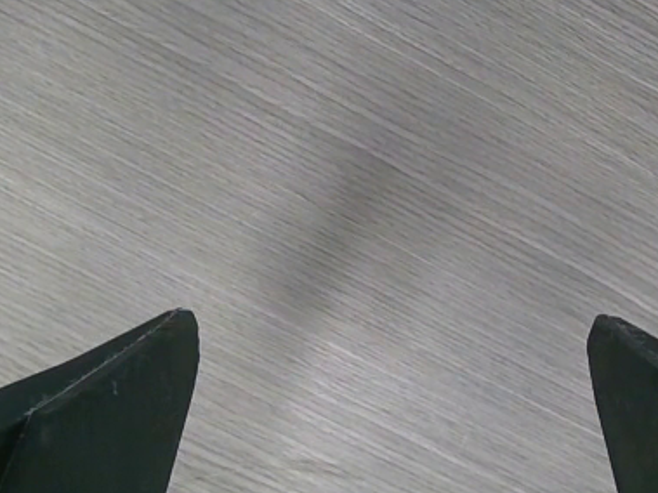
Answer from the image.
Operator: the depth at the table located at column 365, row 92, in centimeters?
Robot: 30.2 cm
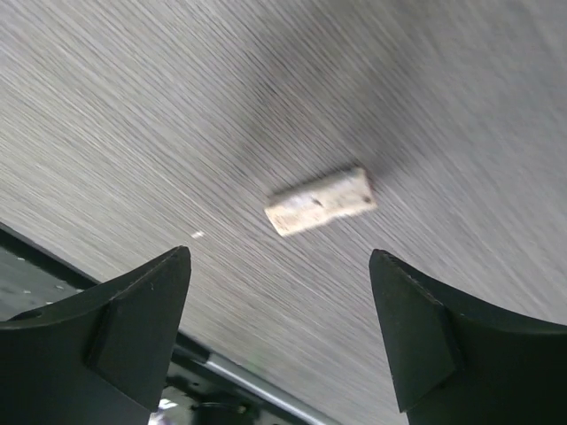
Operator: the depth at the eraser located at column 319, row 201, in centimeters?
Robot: 17.5 cm
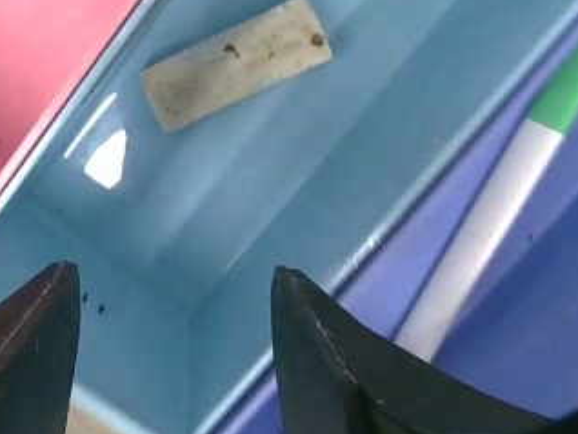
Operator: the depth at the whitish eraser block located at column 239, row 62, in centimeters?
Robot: 20.4 cm
